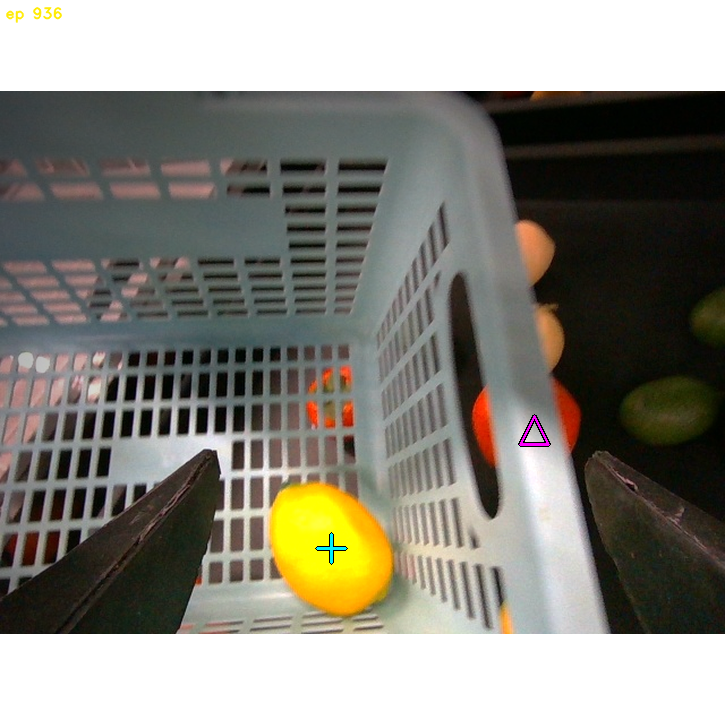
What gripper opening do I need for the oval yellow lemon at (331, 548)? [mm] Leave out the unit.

89

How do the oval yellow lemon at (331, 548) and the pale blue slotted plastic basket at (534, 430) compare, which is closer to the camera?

pale blue slotted plastic basket

